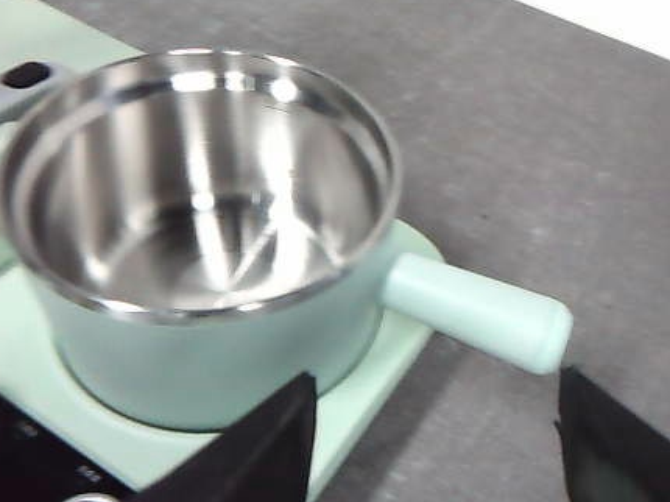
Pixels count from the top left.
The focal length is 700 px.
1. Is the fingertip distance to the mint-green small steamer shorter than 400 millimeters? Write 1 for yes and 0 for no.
1
